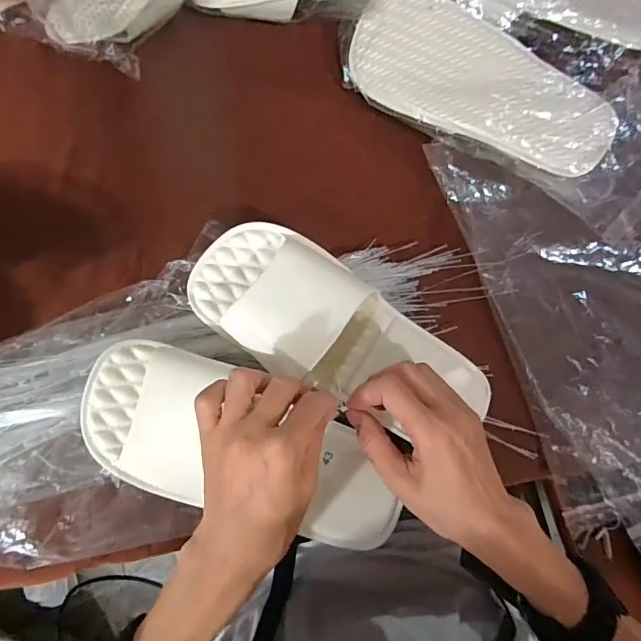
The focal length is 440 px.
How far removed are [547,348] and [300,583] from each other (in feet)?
1.204

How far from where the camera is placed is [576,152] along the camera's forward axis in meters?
0.405

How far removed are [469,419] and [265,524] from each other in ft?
0.475

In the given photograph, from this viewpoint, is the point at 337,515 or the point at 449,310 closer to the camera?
the point at 337,515

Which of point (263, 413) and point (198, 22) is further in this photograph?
point (198, 22)

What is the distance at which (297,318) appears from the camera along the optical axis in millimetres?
343

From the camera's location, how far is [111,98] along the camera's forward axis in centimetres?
46.5

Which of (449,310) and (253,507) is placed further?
(449,310)

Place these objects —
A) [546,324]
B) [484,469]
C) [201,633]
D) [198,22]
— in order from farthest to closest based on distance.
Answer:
1. [198,22]
2. [546,324]
3. [484,469]
4. [201,633]

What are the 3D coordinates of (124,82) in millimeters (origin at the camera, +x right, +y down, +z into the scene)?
(-216, -261, 469)

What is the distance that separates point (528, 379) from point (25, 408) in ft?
1.406

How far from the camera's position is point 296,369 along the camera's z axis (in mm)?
330

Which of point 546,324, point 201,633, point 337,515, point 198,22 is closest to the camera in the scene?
point 201,633

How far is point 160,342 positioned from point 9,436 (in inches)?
5.63

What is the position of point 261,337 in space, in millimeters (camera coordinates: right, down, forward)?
(-47, 13, 340)

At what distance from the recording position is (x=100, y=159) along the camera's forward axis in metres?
0.448

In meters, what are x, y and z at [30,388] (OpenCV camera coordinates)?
(-0.248, 0.058, 0.367)

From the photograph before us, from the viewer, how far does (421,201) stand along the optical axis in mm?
459

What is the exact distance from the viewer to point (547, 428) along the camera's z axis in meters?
0.382

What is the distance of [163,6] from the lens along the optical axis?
450 millimetres

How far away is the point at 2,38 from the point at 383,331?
54.4 centimetres

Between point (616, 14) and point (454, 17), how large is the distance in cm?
14.7

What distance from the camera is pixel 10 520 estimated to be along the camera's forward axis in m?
0.344
